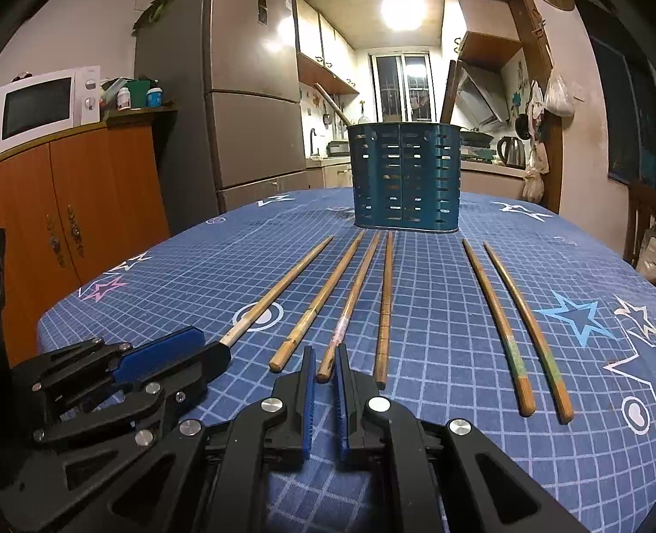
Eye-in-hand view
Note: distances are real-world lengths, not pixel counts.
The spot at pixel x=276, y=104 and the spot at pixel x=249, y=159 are 30.9 centimetres apart.
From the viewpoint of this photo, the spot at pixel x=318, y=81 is 225.1 centimetres away.
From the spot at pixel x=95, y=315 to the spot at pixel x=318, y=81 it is 284.3 centimetres.
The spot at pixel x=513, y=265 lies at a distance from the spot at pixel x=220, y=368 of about 26.4 centimetres.
